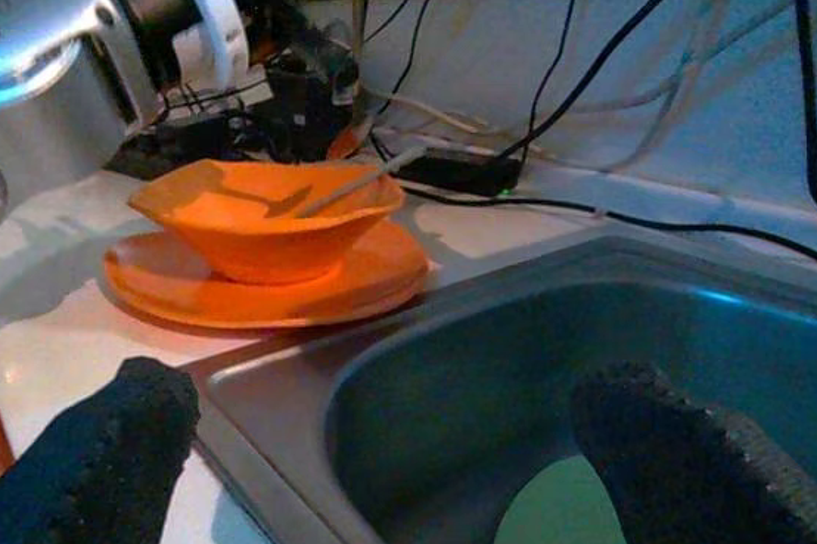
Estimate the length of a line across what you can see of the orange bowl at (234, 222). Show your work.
Physical span ≈ 13.6 cm
Endpoints: (155, 221), (373, 224)
Span in the image = √((373 − 155)² + (224 − 221)²) = 218 px
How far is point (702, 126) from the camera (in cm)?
48.1
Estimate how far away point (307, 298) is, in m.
0.394
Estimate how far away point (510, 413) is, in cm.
44.6
